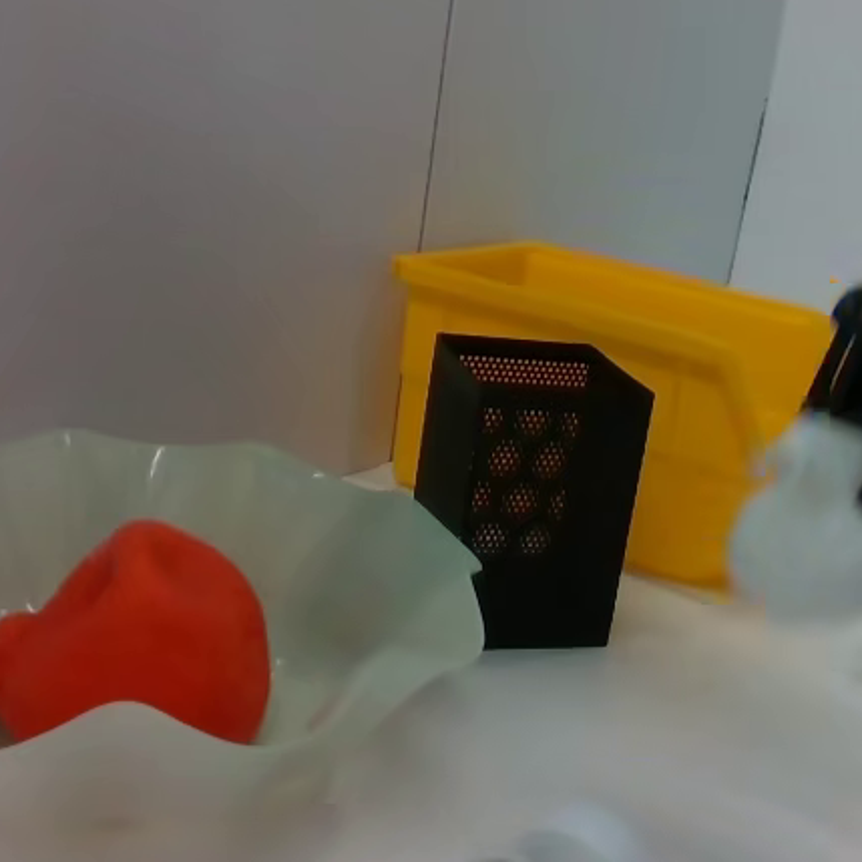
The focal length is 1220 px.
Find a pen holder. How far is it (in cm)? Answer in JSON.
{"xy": [533, 491], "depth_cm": 46.7}
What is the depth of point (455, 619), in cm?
39.1
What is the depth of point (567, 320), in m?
0.564
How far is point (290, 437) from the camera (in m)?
0.599
